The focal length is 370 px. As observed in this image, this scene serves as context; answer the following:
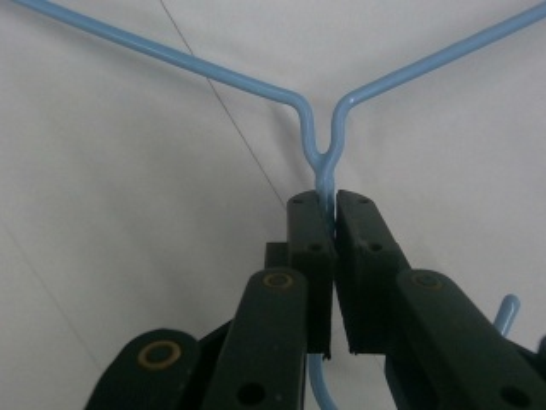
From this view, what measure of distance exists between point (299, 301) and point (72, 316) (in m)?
0.115

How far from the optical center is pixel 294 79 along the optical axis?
12.9 centimetres

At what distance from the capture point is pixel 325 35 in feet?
0.415

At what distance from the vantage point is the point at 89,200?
138 millimetres

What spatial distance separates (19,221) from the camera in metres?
0.140

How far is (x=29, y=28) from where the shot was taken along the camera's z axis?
132mm

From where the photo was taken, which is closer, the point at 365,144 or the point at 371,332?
the point at 371,332

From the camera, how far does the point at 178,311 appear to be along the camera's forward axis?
14.0 centimetres

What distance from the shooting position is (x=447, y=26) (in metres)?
0.124

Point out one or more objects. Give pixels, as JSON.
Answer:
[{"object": "hanger", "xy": [325, 178]}]

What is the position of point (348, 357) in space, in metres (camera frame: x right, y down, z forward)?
(0.028, 0.057, 0.137)

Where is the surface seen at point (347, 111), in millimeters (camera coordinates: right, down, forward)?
(26, -32, 126)

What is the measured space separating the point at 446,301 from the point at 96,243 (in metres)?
0.121

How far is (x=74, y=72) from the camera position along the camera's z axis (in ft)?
0.436

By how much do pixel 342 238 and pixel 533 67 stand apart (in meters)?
0.099

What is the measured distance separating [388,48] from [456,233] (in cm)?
7.0
